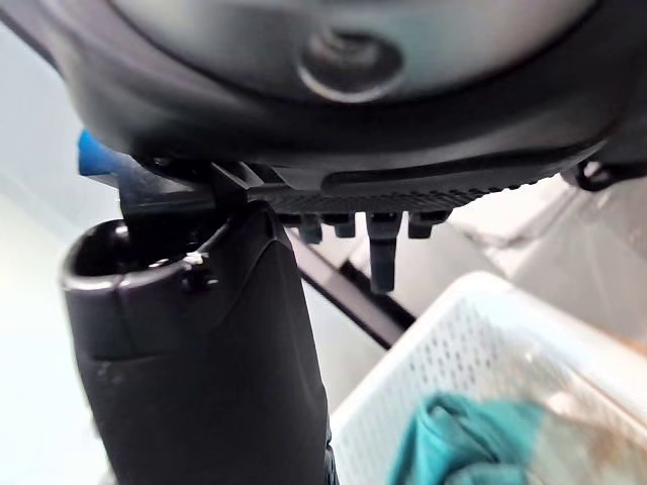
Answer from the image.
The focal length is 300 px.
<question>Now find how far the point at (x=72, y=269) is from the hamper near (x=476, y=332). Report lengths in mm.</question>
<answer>252 millimetres</answer>
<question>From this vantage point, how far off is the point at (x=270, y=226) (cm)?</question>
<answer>7 centimetres</answer>
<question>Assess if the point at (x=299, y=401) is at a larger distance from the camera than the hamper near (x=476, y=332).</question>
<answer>no</answer>
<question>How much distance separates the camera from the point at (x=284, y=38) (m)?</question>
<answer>0.04 metres</answer>
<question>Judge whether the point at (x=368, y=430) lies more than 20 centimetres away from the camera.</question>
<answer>yes</answer>
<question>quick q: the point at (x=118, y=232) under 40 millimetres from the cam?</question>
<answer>no</answer>
